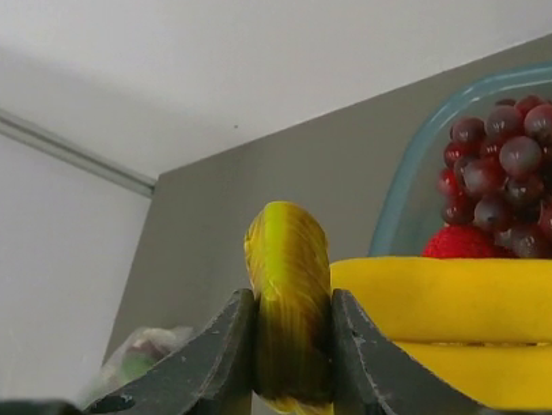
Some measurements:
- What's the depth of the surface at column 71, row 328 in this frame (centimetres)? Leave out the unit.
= 93
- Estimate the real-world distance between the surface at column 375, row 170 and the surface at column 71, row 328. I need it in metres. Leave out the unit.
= 0.64
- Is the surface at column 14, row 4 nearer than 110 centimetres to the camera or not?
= yes
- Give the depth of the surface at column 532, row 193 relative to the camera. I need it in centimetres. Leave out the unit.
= 28
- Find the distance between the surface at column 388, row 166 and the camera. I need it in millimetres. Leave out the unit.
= 549
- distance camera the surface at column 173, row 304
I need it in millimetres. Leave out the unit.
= 780
